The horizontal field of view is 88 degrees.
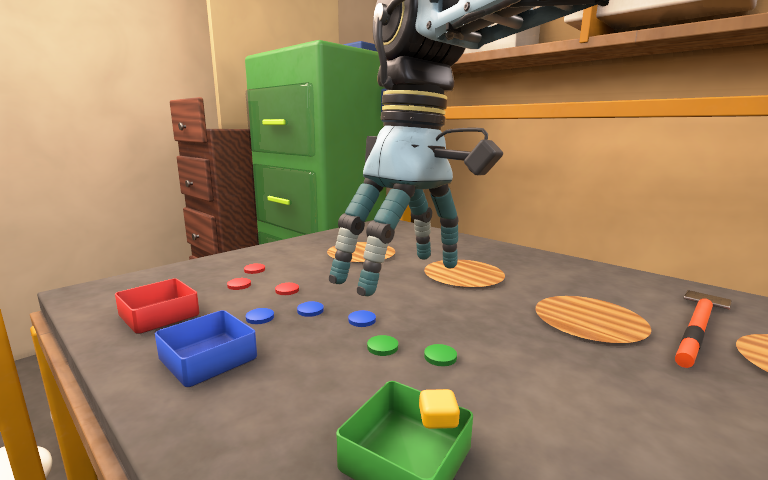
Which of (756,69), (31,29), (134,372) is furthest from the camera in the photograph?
(31,29)

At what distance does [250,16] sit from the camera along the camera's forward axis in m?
2.429

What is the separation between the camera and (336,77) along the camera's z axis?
1.665m

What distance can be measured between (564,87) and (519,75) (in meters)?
0.231

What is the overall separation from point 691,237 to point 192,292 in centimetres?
179.6

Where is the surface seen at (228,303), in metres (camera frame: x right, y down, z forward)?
(-0.373, 0.152, 0.958)

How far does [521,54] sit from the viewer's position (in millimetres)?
1629

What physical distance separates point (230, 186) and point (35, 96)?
109.4 centimetres

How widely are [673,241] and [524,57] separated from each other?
3.185 feet

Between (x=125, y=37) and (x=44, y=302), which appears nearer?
(x=44, y=302)

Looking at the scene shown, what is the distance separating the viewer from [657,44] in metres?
1.385

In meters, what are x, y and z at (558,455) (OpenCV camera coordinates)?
(0.227, 0.280, 0.519)

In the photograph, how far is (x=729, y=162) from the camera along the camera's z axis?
1.468m

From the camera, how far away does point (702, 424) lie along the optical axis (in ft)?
1.893

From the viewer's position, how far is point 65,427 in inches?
40.77

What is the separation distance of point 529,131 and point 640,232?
2.214ft

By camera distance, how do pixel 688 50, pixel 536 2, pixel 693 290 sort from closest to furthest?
pixel 536 2, pixel 693 290, pixel 688 50

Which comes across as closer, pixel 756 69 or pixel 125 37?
pixel 756 69

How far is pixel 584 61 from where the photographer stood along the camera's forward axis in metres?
1.730

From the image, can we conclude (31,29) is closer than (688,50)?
No

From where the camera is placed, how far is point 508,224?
6.947ft

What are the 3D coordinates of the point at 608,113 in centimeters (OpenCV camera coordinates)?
(70.8, -39.9, 126.0)

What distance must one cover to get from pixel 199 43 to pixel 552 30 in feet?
7.007
